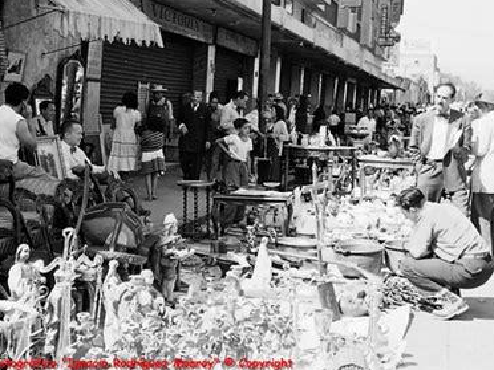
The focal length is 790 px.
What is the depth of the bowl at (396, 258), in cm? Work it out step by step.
Edge pixels: (394, 239), (397, 273)
Physical size ≈ 33.5 cm
Size in the image = sqrt((397 - 394)^2 + (273 - 239)^2) = 34 px
Depth = focal length * physical size / size in the image = 790 * 33.5 / 34 = 778.4 cm
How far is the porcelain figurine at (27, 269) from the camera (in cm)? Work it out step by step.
Edge pixels: (27, 243), (22, 299)
Physical size ≈ 30.3 cm
Size in the image = sqrt((27 - 22)^2 + (299 - 243)^2) = 56 px
Depth = focal length * physical size / size in the image = 790 * 30.3 / 56 = 427.4 cm
